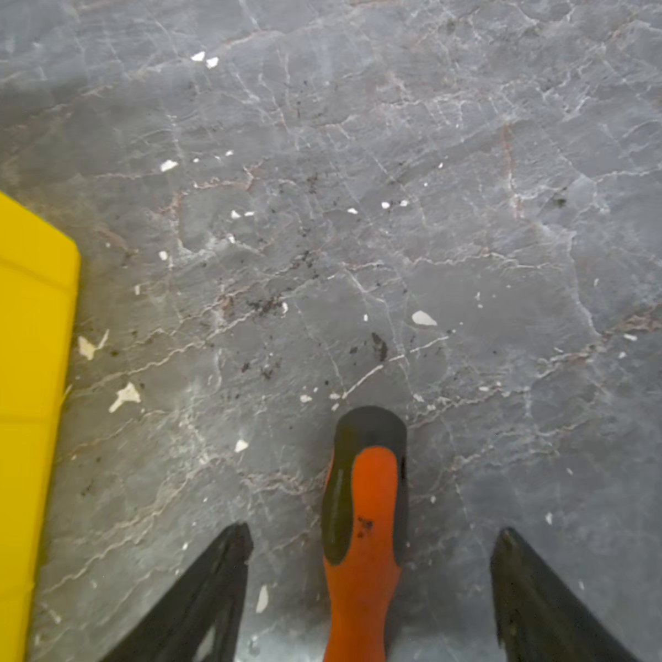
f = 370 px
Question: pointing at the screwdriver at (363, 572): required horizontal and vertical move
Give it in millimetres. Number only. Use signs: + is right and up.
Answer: [-2, -14]

